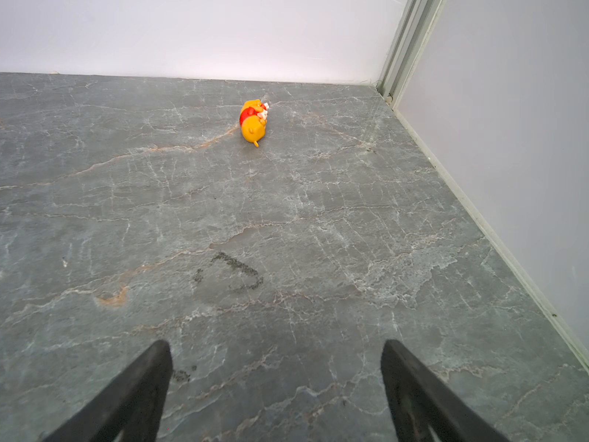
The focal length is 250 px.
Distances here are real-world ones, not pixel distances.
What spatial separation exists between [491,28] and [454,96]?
0.07 metres

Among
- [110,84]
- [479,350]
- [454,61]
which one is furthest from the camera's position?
[454,61]

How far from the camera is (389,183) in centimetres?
26.0

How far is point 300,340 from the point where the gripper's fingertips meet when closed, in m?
0.07

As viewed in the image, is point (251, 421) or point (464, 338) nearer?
point (251, 421)

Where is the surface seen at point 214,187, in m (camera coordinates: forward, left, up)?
(0.224, 0.075, 0.029)

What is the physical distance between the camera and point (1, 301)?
0.14 m

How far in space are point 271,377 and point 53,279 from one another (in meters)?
0.16

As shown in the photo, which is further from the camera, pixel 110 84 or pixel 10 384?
pixel 110 84

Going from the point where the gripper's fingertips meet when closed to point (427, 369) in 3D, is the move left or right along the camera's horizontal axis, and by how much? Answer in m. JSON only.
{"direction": "right", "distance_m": 0.049}

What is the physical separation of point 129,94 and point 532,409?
0.46m

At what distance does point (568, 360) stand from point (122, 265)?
30.7 centimetres

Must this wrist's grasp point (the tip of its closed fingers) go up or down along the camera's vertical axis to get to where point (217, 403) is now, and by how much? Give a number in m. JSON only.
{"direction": "down", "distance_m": 0.044}

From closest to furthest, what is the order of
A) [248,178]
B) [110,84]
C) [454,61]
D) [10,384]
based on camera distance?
[10,384], [248,178], [110,84], [454,61]

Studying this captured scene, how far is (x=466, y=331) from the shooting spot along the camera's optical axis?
18.1 centimetres

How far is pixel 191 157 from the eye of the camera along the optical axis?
244 mm

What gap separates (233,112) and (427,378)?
308 mm

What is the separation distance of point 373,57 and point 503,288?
329mm

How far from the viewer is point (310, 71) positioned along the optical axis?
374mm

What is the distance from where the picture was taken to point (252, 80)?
36.4 centimetres

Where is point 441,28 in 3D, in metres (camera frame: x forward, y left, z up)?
(0.348, -0.198, 0.247)

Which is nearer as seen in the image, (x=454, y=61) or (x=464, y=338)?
(x=464, y=338)

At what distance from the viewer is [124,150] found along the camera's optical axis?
0.775 ft

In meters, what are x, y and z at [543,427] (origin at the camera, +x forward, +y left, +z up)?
(0.155, -0.139, -0.109)

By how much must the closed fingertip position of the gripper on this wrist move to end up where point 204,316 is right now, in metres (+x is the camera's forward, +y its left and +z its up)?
(0.062, 0.050, -0.010)

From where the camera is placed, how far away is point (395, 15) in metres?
0.34

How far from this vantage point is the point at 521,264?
24.6cm
